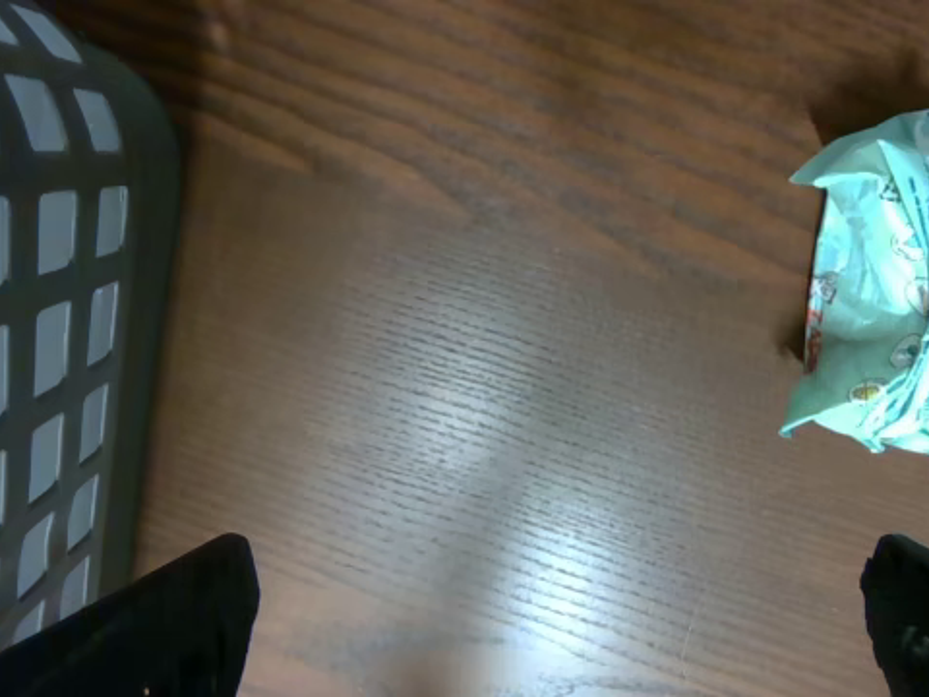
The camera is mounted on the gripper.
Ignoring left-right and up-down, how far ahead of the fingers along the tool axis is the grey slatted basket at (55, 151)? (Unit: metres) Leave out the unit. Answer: 0.094
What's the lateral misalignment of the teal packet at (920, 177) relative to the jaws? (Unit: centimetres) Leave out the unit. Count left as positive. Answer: -10.7
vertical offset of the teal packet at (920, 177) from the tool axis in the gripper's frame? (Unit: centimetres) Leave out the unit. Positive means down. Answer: -3.7
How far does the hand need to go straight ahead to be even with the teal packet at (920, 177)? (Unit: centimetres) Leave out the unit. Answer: 11.5
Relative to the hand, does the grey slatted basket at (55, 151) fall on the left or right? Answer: left
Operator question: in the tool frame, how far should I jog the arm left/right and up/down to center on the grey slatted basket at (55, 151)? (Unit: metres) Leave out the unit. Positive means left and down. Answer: [0.127, -0.048]
